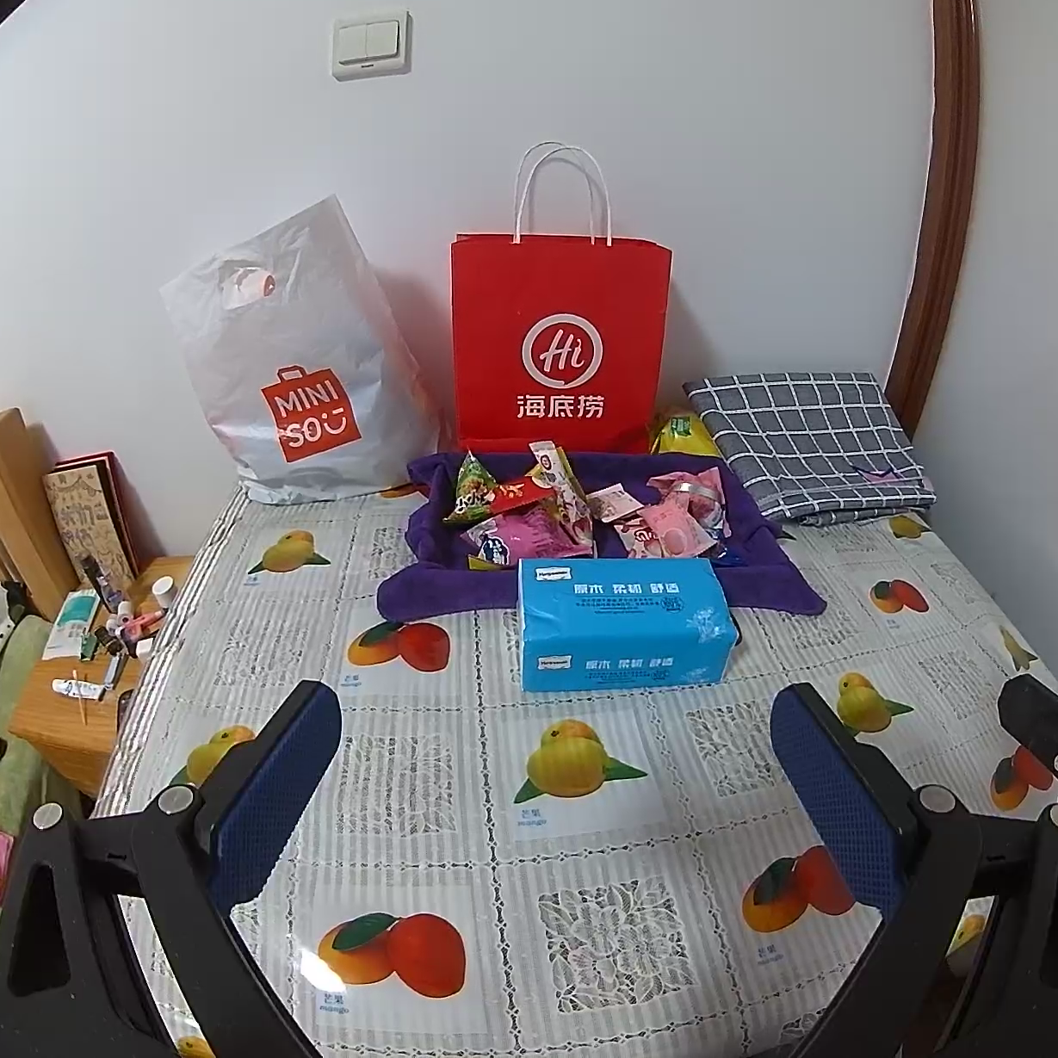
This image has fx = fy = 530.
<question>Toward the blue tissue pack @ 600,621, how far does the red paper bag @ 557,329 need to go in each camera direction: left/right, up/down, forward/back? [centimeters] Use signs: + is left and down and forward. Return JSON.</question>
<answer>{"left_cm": -2.9, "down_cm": 27.1, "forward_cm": -15.6}</answer>
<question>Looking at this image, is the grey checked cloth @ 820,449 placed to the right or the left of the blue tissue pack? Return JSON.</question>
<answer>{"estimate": "right"}</answer>
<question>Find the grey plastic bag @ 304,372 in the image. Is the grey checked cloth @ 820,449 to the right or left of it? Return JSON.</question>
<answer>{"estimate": "right"}</answer>
